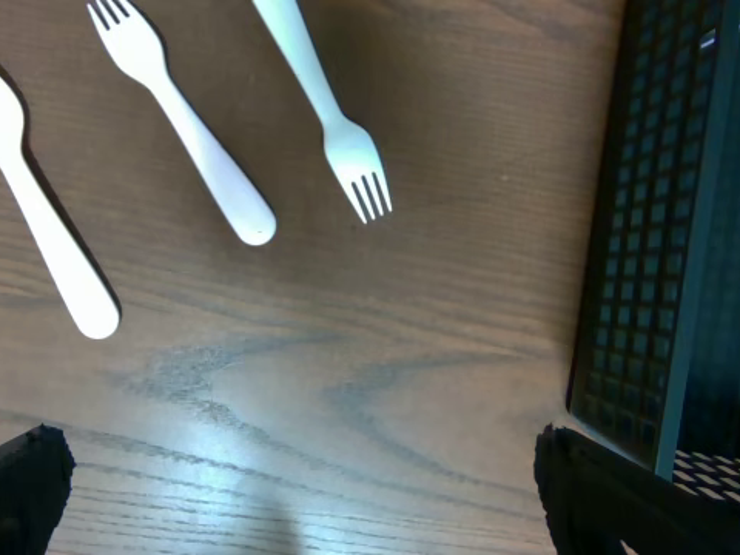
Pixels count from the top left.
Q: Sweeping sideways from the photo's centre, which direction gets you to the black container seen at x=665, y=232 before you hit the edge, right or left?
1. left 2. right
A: 2
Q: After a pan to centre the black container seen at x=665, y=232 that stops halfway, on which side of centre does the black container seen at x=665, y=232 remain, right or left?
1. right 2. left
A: 1
